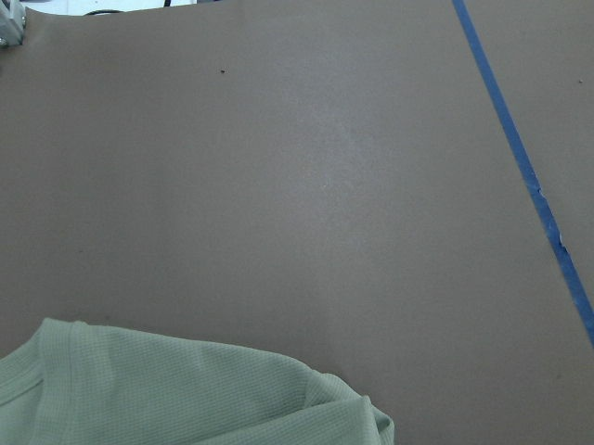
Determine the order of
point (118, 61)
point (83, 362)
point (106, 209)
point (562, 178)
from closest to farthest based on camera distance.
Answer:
point (83, 362) < point (106, 209) < point (562, 178) < point (118, 61)

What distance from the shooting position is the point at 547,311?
28.4cm

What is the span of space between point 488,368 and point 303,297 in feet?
0.409

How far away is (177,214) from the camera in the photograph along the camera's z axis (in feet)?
0.991

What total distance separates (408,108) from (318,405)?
23.0 centimetres

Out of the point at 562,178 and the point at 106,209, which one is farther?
the point at 562,178

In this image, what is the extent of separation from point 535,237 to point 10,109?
15.89 inches

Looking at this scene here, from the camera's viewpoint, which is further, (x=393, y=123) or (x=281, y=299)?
(x=393, y=123)

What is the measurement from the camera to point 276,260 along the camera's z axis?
292 millimetres

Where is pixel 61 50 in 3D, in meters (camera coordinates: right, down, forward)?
(-0.195, -0.141, 0.353)

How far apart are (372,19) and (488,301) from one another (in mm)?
256

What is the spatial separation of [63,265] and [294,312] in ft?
0.516

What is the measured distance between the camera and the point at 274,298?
0.282 m

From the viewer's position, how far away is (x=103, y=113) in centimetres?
33.2

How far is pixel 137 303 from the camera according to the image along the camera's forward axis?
27.8 cm

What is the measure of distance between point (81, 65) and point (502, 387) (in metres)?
0.389

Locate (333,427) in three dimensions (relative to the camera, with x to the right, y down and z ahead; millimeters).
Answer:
(21, 120, 249)

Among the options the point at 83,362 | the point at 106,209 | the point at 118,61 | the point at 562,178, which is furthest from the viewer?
the point at 118,61

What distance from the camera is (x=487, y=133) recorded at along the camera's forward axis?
33.5 centimetres

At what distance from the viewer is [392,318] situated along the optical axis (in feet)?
0.917

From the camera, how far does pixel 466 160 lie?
325 mm

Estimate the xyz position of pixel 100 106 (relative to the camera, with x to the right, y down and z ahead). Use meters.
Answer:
(-0.154, -0.090, 0.334)

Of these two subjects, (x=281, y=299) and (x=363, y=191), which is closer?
(x=281, y=299)
